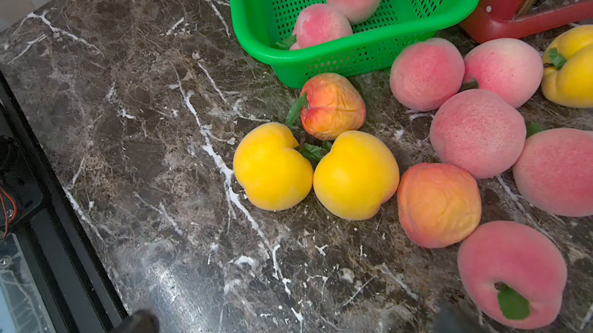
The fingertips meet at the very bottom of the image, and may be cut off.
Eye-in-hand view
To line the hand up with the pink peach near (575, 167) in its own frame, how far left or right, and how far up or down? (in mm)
232 mm right, 29 mm down
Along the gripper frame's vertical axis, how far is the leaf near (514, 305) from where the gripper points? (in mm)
97 mm down
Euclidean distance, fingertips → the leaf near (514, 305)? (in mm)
202 mm
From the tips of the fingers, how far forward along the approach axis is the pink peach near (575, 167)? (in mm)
155 mm
